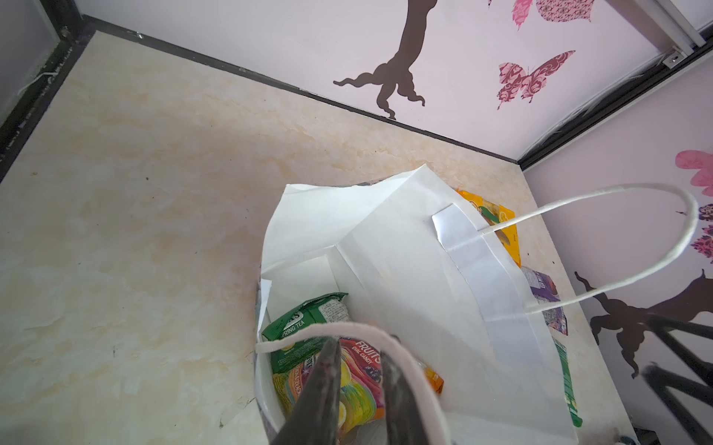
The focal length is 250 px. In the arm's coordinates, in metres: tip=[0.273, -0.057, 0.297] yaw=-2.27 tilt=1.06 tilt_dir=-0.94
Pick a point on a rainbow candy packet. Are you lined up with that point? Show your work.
Rainbow candy packet: at (360, 385)
Where the gripper would land if lowered vertically: (358, 355)
Offset right in the picture ≈ 0.073 m
Offset up in the picture ≈ -0.014 m
Picture right, in the arm's axes = (cos(yaw), sin(yaw)) = (cos(-2.27), sin(-2.27)) = (-0.644, -0.765)
Picture up, in the arm's axes = (-sin(yaw), cos(yaw)) = (0.765, -0.644)
Move = offset right * picture right + offset up * picture up = 0.073 * (-0.644, -0.765) + (-0.014) * (0.765, -0.644) = (-0.058, -0.047) m
Goal = tip + move = (0.273, -0.057) + (-0.058, -0.047) = (0.215, -0.104) m
Distance to move = sqrt((-0.058)^2 + (-0.047)^2) = 0.075 m
Lined up (within 0.02 m)? 0.075 >= 0.02, so no
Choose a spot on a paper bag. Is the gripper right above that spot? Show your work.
Paper bag: at (385, 247)
Where the gripper would land if lowered vertically: (358, 355)
Offset right in the picture ≈ 0.092 m
Offset up in the picture ≈ 0.113 m
Picture right, in the arm's axes = (cos(yaw), sin(yaw)) = (cos(-2.27), sin(-2.27)) = (-0.644, -0.765)
Picture up, in the arm's axes = (-sin(yaw), cos(yaw)) = (0.765, -0.644)
Move = offset right * picture right + offset up * picture up = 0.092 * (-0.644, -0.765) + 0.113 * (0.765, -0.644) = (0.027, -0.143) m
Goal = tip + move = (0.273, -0.057) + (0.027, -0.143) = (0.300, -0.200) m
Distance to move = sqrt(0.027^2 + (-0.143)^2) = 0.146 m
Lined up (within 0.02 m)? 0.146 >= 0.02, so no
